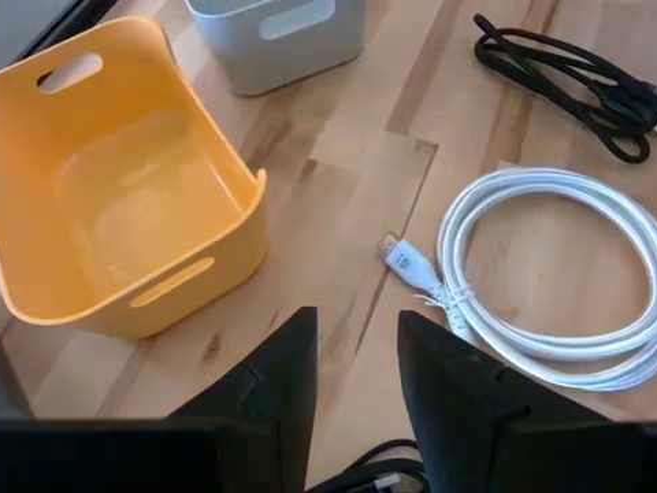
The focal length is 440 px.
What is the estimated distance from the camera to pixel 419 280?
27.2 centimetres

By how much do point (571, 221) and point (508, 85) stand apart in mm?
126

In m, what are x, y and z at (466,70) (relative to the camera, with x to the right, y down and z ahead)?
(0.112, -0.143, 0.363)

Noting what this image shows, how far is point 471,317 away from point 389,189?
11.2cm

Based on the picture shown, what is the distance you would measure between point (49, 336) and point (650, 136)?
0.437 meters

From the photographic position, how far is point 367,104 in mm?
356

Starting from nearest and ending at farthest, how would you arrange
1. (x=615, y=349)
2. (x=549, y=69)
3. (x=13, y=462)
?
(x=13, y=462) < (x=615, y=349) < (x=549, y=69)

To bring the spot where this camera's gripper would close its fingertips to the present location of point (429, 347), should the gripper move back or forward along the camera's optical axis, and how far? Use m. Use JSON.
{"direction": "back", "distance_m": 0.026}

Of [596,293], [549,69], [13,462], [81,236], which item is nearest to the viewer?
[13,462]

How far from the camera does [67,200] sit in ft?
1.080

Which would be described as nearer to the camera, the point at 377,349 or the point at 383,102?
the point at 377,349

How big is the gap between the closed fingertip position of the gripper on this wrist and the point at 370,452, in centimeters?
15.7

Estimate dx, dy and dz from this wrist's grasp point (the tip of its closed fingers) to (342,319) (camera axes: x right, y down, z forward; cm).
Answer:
(0.1, 2.5, 16.6)

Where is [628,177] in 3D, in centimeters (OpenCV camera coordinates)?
(20.5, -4.7, 30.5)

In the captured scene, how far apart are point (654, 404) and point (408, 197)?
184mm

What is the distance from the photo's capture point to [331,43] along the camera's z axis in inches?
13.89

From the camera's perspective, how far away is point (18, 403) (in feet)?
0.869

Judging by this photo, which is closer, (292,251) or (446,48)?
(292,251)

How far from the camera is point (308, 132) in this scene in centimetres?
34.8

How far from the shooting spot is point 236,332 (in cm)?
27.7

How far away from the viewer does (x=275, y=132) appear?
0.351 m

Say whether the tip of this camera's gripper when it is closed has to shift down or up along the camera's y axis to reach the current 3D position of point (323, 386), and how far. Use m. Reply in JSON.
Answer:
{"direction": "down", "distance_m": 0.062}

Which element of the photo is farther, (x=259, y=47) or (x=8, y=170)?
(x=259, y=47)

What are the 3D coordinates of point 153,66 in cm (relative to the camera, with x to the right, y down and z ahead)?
(-13.0, -13.4, 32.6)

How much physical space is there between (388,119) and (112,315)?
24.1 centimetres

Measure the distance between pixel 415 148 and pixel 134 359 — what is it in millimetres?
242

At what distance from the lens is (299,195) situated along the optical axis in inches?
12.65
